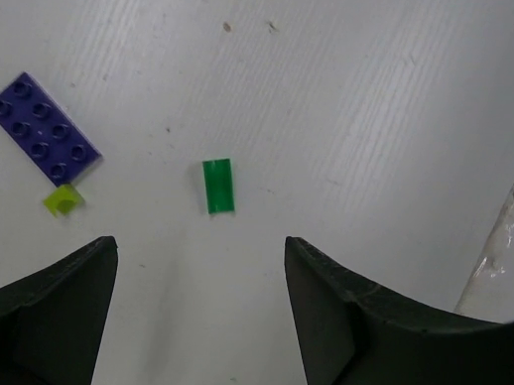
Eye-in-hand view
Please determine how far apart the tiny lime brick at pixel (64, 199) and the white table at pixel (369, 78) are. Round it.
about 20 centimeters

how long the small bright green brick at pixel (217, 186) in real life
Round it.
about 3 centimeters

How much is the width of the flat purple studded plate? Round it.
about 3 centimeters

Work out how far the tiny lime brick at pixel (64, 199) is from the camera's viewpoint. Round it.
about 22 centimeters

